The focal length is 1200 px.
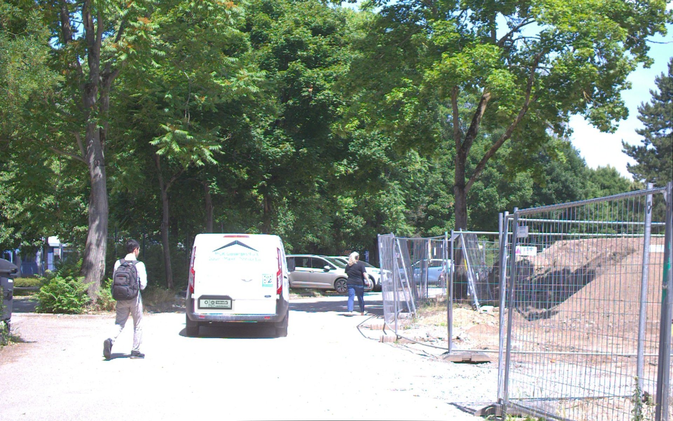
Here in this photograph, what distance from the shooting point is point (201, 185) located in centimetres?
4067

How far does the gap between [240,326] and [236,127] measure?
11.2m

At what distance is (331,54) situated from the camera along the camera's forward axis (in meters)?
40.6

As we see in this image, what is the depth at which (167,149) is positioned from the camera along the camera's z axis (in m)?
34.8

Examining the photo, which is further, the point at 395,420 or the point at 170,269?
the point at 170,269

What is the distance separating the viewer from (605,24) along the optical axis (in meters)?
26.8

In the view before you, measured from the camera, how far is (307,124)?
149ft

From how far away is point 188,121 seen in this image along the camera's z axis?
3031 cm

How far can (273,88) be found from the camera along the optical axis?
32.8 m

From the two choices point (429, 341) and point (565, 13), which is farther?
point (565, 13)

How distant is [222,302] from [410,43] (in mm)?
11132

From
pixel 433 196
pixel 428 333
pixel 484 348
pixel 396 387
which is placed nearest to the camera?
pixel 396 387

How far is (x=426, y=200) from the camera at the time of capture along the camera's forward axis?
218 feet

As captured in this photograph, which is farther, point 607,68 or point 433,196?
point 433,196

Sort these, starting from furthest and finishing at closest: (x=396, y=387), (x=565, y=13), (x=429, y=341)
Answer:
(x=565, y=13) > (x=429, y=341) > (x=396, y=387)

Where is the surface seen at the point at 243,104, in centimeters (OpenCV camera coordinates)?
(-253, -284, 3368)

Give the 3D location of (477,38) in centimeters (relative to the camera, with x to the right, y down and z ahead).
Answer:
(336, -390, 2810)

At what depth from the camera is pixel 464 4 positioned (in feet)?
92.8

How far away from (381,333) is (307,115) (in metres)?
16.9

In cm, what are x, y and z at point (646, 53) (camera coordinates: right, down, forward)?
(774, -377, 2980)

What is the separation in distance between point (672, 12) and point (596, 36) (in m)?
2.74

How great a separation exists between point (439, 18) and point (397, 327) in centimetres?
1008

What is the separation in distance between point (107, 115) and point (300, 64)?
11.9m
